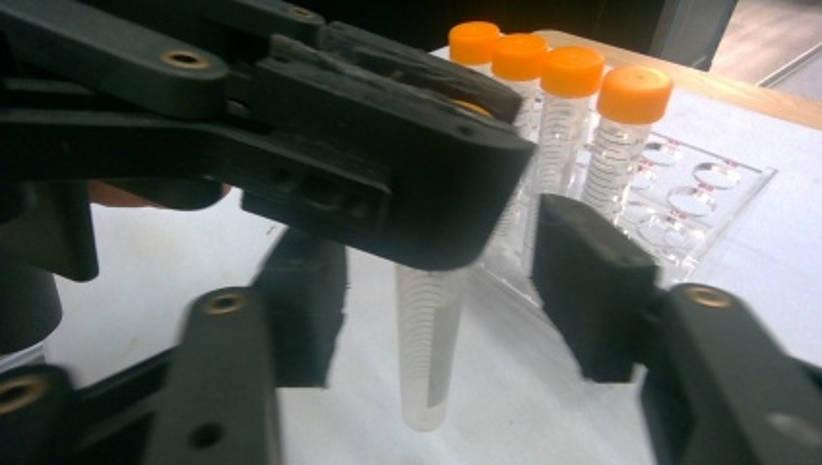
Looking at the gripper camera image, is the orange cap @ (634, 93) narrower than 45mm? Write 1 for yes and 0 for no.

1

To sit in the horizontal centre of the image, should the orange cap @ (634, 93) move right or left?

Left

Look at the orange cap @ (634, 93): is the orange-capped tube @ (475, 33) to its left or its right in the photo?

Left

